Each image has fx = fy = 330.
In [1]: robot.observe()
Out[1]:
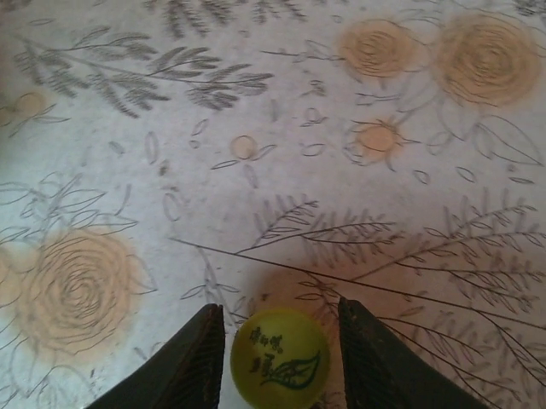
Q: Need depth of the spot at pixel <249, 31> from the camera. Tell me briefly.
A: Depth: 13.3 cm.
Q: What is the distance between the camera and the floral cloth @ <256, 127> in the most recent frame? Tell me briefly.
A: 12.4 cm or so.
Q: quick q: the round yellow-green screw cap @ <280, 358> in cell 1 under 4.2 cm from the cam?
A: No
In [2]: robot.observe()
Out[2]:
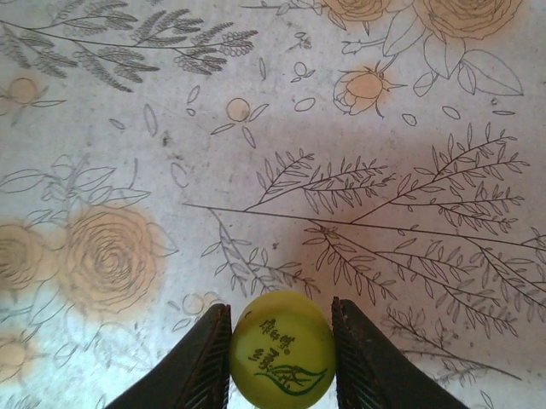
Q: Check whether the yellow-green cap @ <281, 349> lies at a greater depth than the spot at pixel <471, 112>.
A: No
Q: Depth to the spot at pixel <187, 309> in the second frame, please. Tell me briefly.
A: Depth: 12.6 cm.
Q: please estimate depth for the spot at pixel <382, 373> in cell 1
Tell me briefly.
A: 6.2 cm, roughly.
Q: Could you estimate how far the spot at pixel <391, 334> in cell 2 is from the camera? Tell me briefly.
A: Estimated at 12.1 cm.
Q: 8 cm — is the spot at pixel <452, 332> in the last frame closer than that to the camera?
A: No
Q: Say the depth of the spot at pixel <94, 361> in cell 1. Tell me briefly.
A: Estimated at 10.9 cm.
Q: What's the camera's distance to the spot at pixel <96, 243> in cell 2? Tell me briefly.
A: 12.9 cm from the camera.
